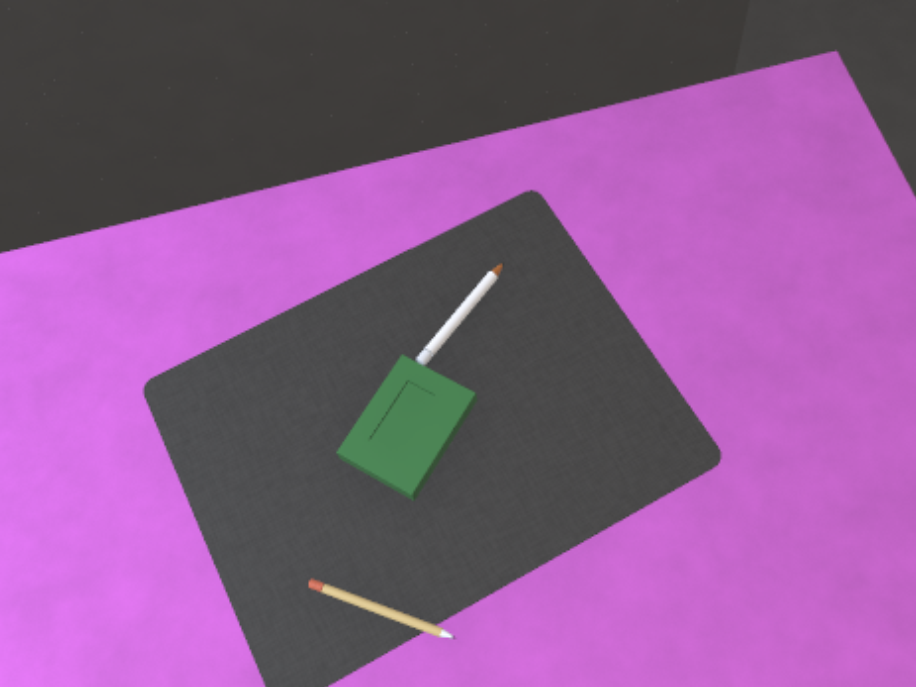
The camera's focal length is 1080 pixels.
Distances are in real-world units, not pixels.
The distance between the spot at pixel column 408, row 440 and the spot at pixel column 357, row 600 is 0.139 metres.
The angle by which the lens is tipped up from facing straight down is 26 deg.
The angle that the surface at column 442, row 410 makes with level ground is 1 deg.
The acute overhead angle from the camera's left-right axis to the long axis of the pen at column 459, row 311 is 52 deg.
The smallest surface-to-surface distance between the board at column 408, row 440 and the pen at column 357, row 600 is 0.090 metres.
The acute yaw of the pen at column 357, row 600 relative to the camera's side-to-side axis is 21 deg.
